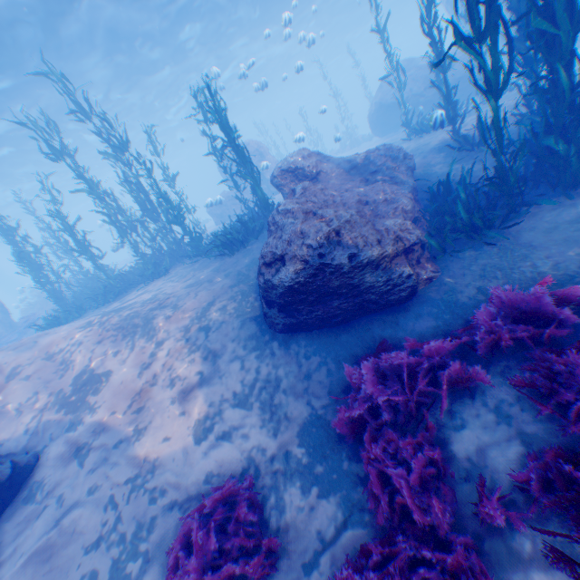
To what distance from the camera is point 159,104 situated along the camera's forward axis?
100 ft

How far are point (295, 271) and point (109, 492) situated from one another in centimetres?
465

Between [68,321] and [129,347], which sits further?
[68,321]

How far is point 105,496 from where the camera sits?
4.56 m

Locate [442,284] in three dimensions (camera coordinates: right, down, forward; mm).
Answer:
(2820, -109, 5355)

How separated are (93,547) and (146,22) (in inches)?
997

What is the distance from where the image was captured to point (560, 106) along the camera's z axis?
502cm

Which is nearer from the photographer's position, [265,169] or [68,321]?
[68,321]

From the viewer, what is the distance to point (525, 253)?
496 centimetres

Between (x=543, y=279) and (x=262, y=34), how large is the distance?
1348 inches

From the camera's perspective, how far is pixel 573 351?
2.78 m

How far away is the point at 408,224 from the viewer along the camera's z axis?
564 centimetres

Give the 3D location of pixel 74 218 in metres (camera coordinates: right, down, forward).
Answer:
(-47.69, -15.76, 64.25)

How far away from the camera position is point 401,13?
4409 cm

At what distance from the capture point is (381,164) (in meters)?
8.05

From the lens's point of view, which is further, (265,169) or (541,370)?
(265,169)

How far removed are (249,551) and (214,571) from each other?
60 centimetres

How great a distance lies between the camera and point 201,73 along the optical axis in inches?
1130

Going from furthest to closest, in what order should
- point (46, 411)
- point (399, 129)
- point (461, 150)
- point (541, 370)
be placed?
point (399, 129) > point (461, 150) > point (46, 411) > point (541, 370)

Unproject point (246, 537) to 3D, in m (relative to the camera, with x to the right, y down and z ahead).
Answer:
(-0.54, 3.02, 3.53)

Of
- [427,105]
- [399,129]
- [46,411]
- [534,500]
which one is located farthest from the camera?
[399,129]

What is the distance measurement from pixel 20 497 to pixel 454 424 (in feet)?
23.2

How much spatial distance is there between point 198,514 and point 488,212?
7467 millimetres
